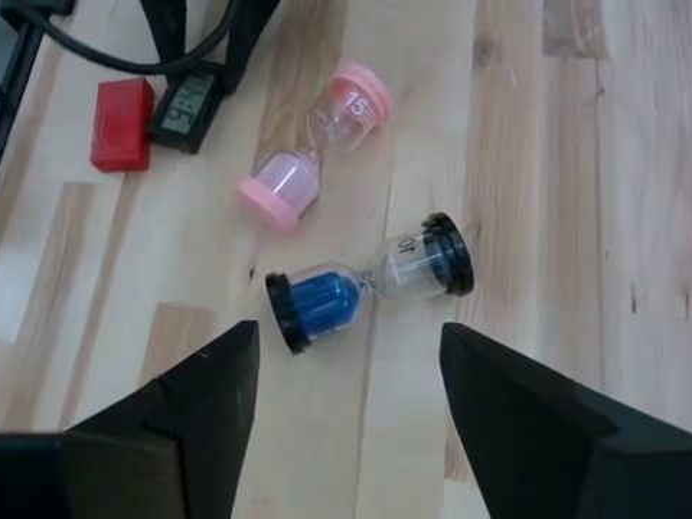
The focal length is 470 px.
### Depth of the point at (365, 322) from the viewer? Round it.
27 cm

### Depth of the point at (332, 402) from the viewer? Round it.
26 cm

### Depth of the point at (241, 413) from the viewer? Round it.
9 cm

